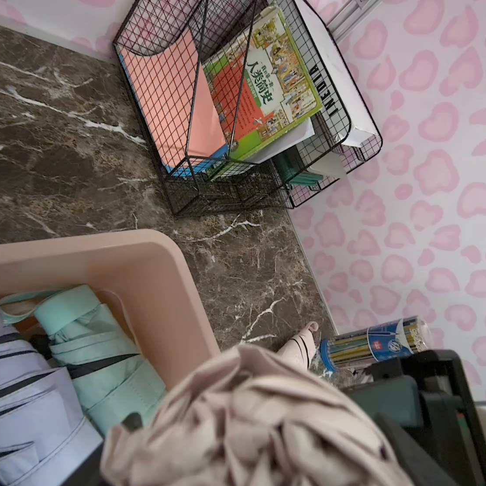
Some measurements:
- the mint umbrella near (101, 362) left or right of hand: left
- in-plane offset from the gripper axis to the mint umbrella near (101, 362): 12.4 cm to the left, 8.6 cm down
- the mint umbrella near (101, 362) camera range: 23.5 cm
